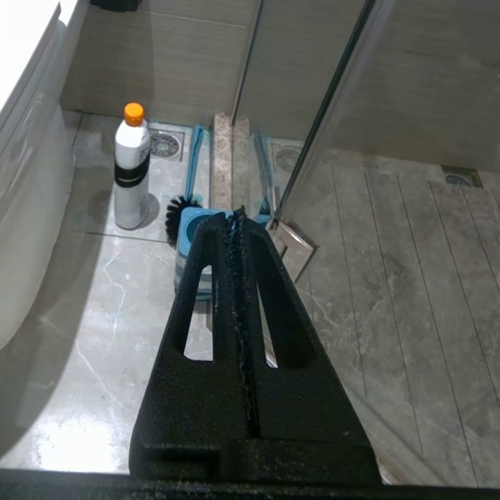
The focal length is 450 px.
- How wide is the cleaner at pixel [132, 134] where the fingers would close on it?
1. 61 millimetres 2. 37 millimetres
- 1.
